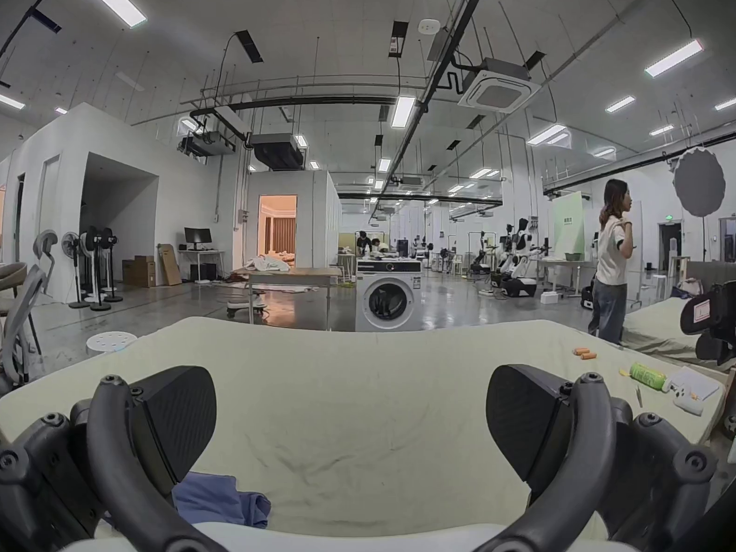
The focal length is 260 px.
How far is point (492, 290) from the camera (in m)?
5.31
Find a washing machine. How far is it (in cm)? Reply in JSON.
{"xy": [388, 286], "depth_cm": 241.0}
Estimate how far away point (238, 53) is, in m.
4.83
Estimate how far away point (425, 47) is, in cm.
473.4
